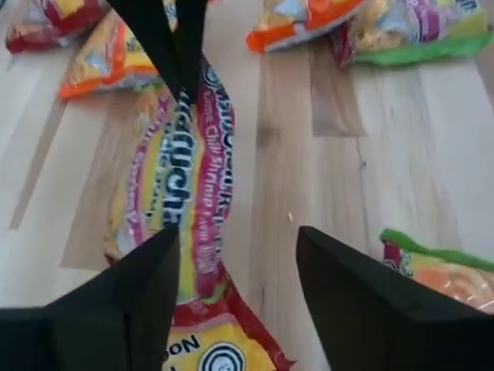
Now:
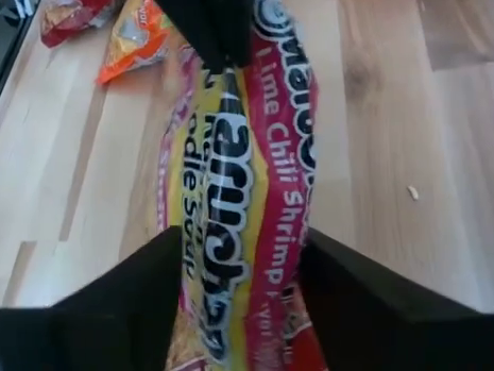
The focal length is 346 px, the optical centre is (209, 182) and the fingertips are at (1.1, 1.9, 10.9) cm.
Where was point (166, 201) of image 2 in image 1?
[138, 193]
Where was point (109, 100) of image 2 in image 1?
[68, 114]
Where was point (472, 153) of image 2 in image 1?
[327, 196]
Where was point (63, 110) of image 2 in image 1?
[21, 113]
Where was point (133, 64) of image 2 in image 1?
[94, 87]
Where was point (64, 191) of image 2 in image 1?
[17, 187]
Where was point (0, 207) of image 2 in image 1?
out of view
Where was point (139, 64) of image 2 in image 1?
[100, 88]
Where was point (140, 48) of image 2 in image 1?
[104, 76]
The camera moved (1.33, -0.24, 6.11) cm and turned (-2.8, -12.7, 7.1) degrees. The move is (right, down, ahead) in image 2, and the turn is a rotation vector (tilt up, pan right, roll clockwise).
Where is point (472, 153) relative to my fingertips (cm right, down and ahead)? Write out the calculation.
In image 1: (327, 196)
Lens distortion: small
With the camera's turn undone = (327, 196) rotated by (2.8, 12.7, -7.1) degrees = (421, 158)
Parallax in x = 421 - 472 = -51 px
Pixels from centre = 421 - 209 = 212 px
Depth = (focal length * move right - pixels from centre * move ahead) / parallax = (346 * 1.33 - 212 * 6.11) / (-51) = (460.18 - 1295.32) / (-51) = -835.14 / (-51) = 16.4 cm
Right of the camera ≈ 12.6 cm
Down from the camera ≈ -1.4 cm
Offset = (right, down, depth) - fingertips = (12.6, -1.4, 16.4) - (1.1, 1.9, 10.9) = (11.5, -3.3, 5.5) cm
Between the fingers? no
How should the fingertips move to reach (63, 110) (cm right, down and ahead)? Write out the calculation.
In image 1: (21, 113)
Lens distortion: small
With the camera's turn undone = (21, 113) rotated by (2.8, 12.7, -7.1) degrees = (102, 120)
Parallax in x = 102 - 63 = 39 px
Pixels from centre = 102 - 209 = -107 px
Depth = (focal length * move right - pixels from centre * move ahead) / parallax = (346 * 1.33 - (-107) * 6.11) / 39 = (460.18 - (-653.77)) / 39 = 1113.95 / 39 = 28.6 cm
Right of the camera = (x - centre x) * depth / focal length = (63 - 209) * 28.6 / 346 = -12.1 cm
Down from the camera = (y - centre y) * depth / focal length = (110 - 182) * 28.6 / 346 = -6.0 cm
Offset = (right, down, depth) - fingertips = (-12.1, -6.0, 28.6) - (1.1, 1.9, 10.9) = (-13.2, -7.9, 17.7) cm
Between the fingers? no
